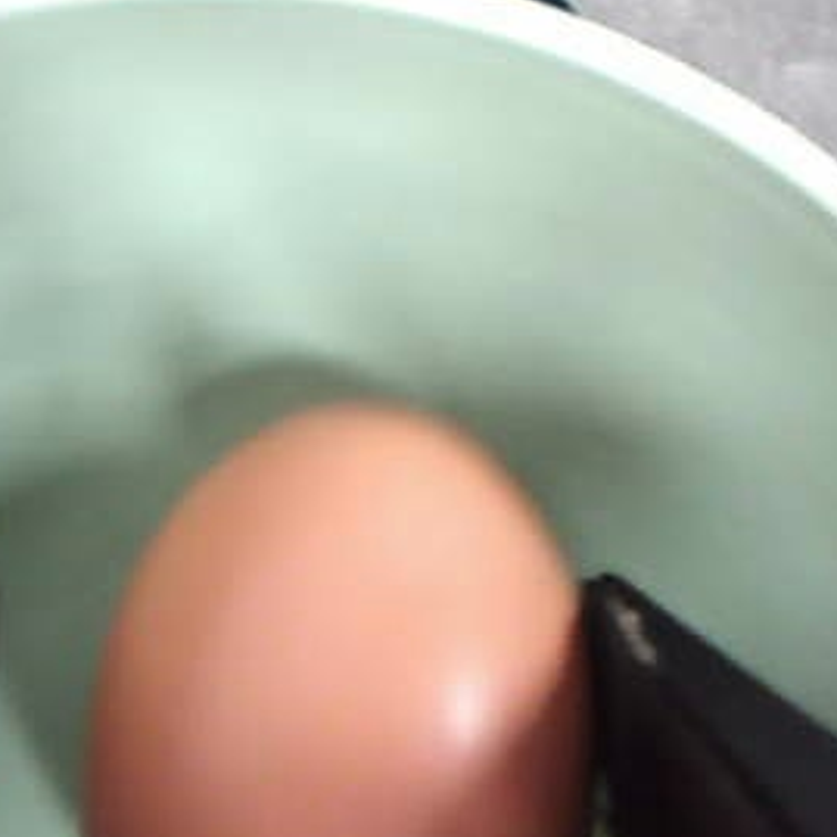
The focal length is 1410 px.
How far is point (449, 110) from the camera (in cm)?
12.0
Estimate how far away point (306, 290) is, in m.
0.137
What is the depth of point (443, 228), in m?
0.130
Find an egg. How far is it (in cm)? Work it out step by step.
Location: (337, 754)
Edge pixels: (91, 717), (586, 717)
Size in the image = 586 - 91 = 495 px
Actual size ≈ 4.0 cm
Depth = focal length * actual size / size in the image = 1410 * 4.0 / 495 = 11.4 cm
